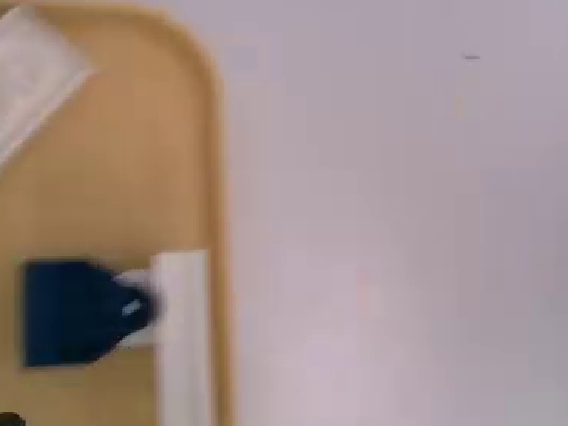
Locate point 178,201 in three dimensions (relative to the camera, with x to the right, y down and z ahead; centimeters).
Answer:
(-3.8, -0.4, 22.3)

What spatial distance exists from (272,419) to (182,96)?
12.5cm

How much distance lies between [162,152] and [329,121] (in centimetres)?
6.8

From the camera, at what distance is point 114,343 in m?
0.180

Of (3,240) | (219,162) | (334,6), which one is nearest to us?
(3,240)

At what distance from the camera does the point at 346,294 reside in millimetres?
237

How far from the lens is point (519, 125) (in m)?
0.266

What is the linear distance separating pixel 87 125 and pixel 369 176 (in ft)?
0.359

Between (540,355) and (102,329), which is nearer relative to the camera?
(102,329)

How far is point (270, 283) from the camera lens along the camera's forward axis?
23.0 cm

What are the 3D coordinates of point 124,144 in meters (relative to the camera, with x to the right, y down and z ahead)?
(-0.057, -0.025, 0.221)

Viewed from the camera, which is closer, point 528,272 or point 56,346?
point 56,346

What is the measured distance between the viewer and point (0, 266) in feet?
0.679

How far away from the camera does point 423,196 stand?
0.250m

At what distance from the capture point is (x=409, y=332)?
0.790 feet

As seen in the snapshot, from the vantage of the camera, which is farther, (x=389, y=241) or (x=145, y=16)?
(x=389, y=241)

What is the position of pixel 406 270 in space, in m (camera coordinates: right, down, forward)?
(0.050, 0.024, 0.244)

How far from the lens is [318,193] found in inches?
9.43

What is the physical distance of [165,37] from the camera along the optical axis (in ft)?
0.744

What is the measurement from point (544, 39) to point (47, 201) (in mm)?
227

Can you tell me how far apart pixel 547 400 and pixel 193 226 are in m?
0.168

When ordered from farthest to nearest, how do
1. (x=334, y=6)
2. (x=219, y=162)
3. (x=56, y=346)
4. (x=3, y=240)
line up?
(x=334, y=6) → (x=219, y=162) → (x=3, y=240) → (x=56, y=346)

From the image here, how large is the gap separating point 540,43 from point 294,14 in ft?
0.391
